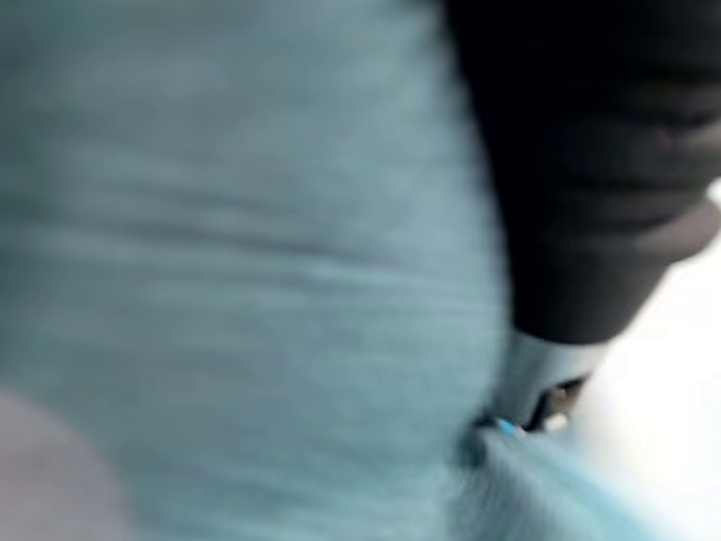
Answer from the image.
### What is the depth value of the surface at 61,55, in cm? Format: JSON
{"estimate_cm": 9.4}

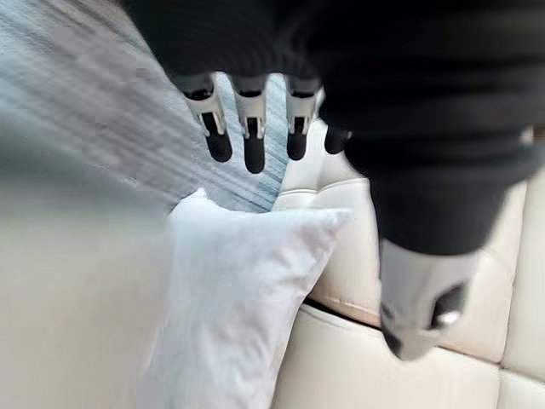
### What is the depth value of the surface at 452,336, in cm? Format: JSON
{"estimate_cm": 37.7}

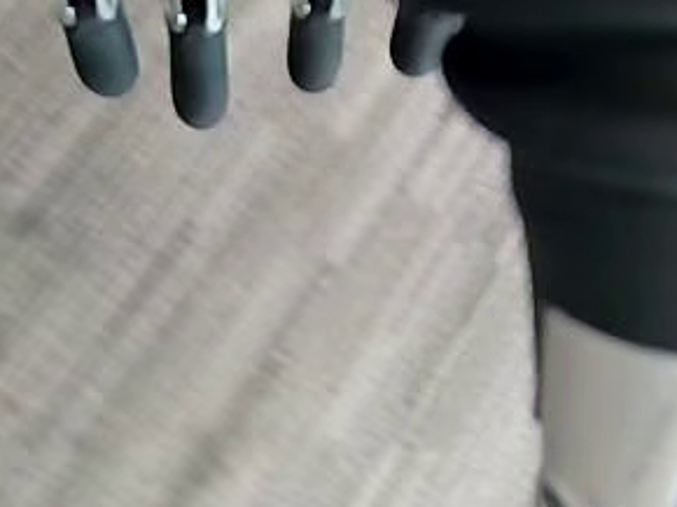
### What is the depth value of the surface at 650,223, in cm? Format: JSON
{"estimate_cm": 7.3}

